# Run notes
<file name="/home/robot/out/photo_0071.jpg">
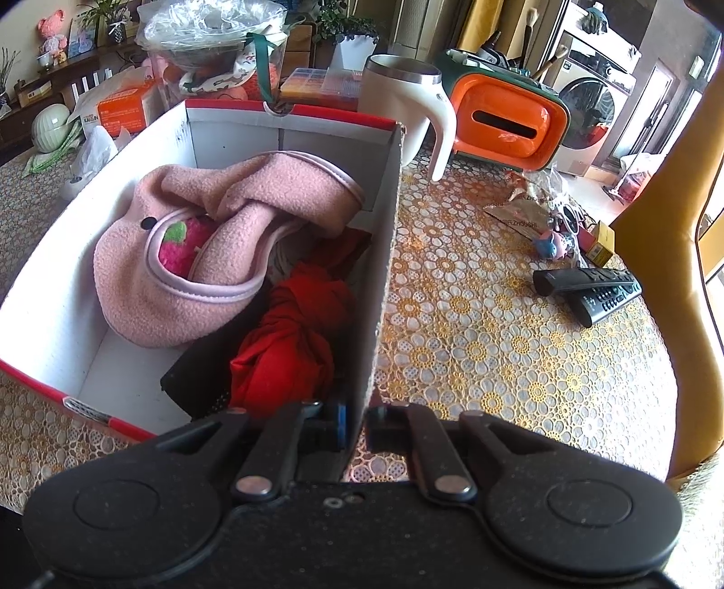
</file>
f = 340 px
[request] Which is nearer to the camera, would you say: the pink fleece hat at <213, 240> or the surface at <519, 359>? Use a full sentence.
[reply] When the pink fleece hat at <213, 240> and the surface at <519, 359> are compared by distance to the camera, the closer is the pink fleece hat at <213, 240>.
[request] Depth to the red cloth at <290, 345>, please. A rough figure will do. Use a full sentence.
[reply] From the viewpoint of this photo, the red cloth at <290, 345> is 6 in away.
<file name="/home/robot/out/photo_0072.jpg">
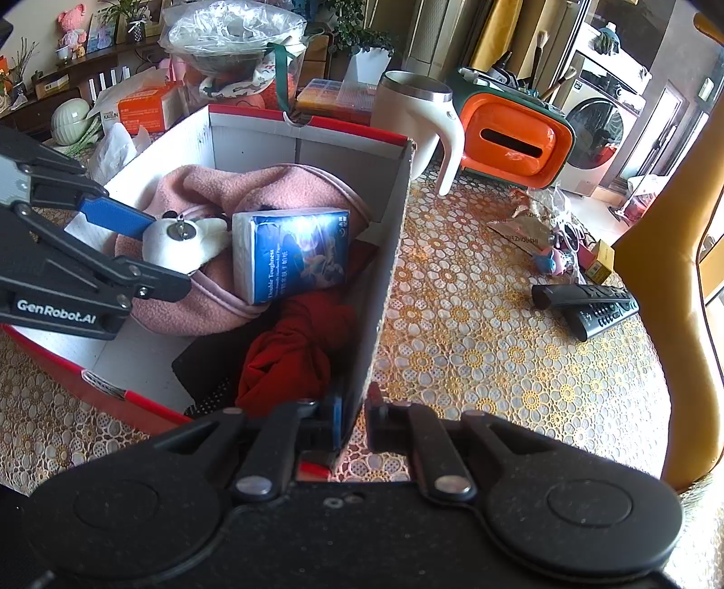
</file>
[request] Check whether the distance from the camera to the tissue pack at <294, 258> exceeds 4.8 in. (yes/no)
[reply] Yes
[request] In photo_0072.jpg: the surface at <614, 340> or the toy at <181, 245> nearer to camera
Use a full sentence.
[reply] Comparing the surface at <614, 340> with the toy at <181, 245>, the nearer to the camera is the toy at <181, 245>.
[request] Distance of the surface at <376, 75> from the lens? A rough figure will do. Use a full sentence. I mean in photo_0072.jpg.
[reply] The picture puts the surface at <376, 75> at a depth of 56 in.
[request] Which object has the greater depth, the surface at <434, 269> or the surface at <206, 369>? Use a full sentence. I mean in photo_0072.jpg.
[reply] Between the surface at <434, 269> and the surface at <206, 369>, the one lying at greater depth is the surface at <434, 269>.
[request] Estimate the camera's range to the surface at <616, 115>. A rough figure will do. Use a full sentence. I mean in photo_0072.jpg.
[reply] The depth at the surface at <616, 115> is 48 in.
